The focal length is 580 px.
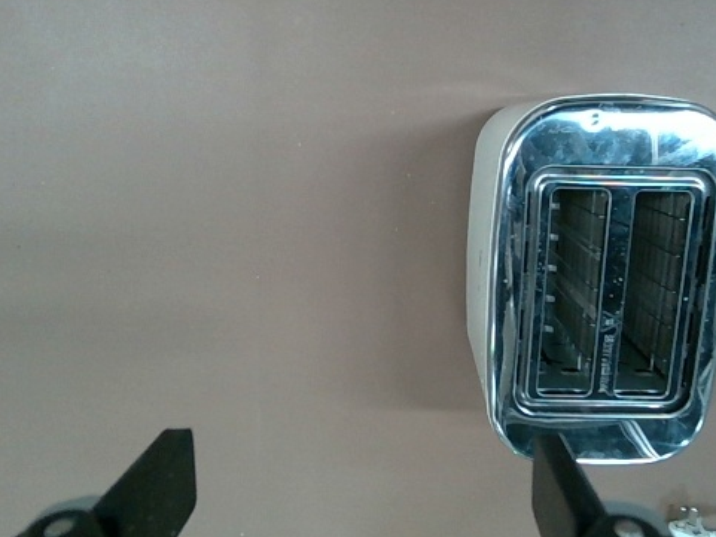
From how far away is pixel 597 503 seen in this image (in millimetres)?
114

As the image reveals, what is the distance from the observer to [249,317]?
578 mm

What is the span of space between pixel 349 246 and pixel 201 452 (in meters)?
0.270

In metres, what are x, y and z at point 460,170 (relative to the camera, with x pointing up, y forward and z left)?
(0.091, 0.523, -0.095)

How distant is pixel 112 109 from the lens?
1.766 ft

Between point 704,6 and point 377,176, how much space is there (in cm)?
32.7

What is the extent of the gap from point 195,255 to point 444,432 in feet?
0.995

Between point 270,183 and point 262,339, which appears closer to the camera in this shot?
point 270,183

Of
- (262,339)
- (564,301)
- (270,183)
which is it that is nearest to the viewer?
(564,301)

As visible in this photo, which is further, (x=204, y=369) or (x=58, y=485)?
(x=58, y=485)

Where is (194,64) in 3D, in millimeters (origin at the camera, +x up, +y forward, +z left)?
(184, 521, 147)

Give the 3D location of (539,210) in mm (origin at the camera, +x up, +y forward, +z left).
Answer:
(36, 349, -113)

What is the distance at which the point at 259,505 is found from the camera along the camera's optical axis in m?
0.630

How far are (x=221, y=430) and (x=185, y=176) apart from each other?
0.261 meters

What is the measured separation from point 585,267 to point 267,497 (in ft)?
1.399

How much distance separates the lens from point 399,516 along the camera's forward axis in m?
0.620

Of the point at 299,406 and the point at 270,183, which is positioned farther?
the point at 299,406

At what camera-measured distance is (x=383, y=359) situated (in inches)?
22.70

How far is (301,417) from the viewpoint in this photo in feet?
1.970

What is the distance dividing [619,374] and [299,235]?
0.306m

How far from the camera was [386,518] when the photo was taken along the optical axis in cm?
62.2

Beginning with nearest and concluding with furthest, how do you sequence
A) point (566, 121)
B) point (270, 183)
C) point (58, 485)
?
point (566, 121)
point (270, 183)
point (58, 485)

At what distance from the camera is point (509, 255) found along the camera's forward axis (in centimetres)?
35.9
